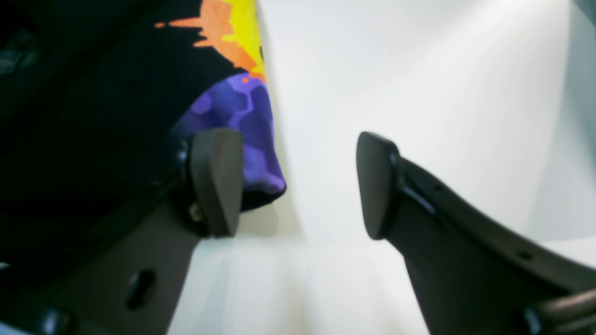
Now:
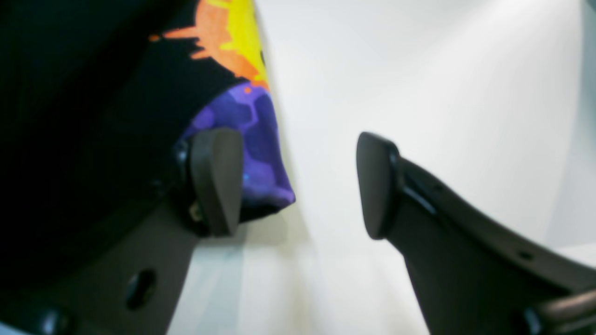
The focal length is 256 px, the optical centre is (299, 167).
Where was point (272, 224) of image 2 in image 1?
[263, 214]
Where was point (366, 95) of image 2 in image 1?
[360, 89]
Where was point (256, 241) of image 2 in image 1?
[246, 231]
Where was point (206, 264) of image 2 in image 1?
[199, 258]
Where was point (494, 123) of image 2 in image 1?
[484, 119]
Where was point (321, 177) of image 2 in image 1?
[314, 170]
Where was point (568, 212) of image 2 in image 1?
[553, 208]
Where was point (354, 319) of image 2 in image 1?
[345, 311]
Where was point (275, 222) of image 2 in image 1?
[267, 212]
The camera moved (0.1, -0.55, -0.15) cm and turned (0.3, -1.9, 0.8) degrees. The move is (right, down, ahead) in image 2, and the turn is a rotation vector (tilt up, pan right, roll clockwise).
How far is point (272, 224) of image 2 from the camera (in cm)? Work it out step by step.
Match in image 1: (263, 214)
Lens distortion: small
Without the rotation = (263, 214) rotated by (-0.3, 1.9, -0.8) degrees = (272, 216)
Parallax in y = 216 - 224 = -8 px, too small to triangulate
Depth by eye ≈ 19.7 cm
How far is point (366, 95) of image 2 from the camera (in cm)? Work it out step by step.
Match in image 1: (360, 89)
Lens distortion: small
Without the rotation = (360, 89) rotated by (-0.3, 1.9, -0.8) degrees = (368, 89)
Parallax in y = 89 - 95 = -6 px, too small to triangulate
Depth by eye ≈ 22.8 cm
